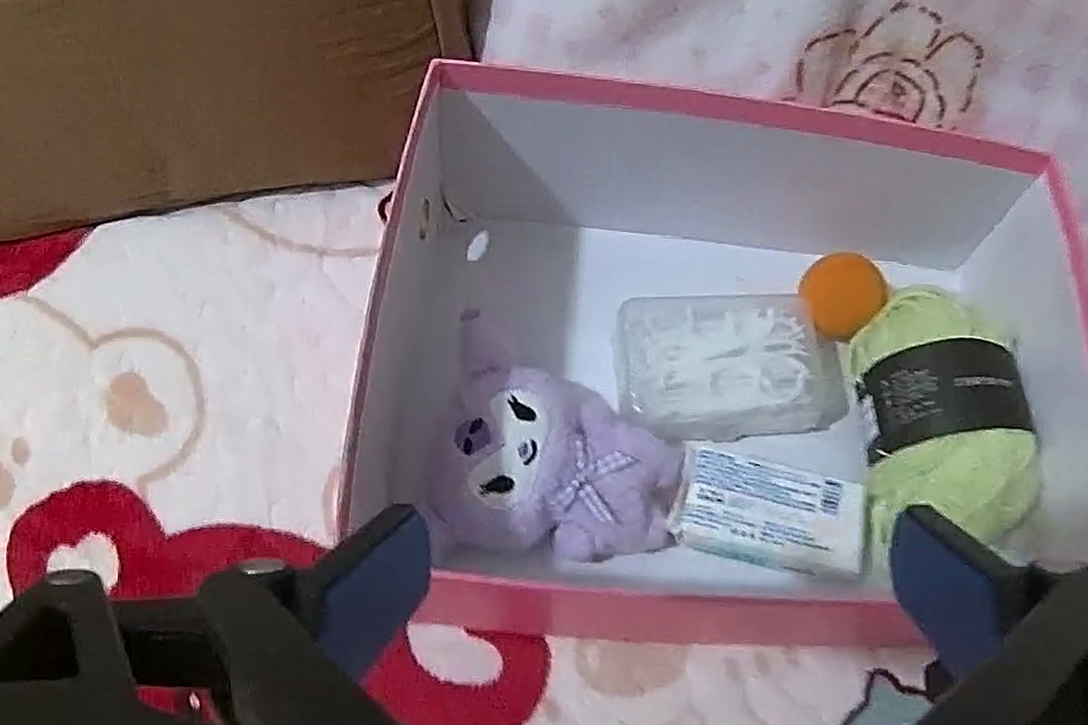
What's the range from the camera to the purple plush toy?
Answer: 33.9 centimeters
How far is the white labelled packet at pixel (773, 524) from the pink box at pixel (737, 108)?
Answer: 17.2 centimeters
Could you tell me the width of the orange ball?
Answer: 3.9 centimeters
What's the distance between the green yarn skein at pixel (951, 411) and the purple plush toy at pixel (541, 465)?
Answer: 16.6 centimeters
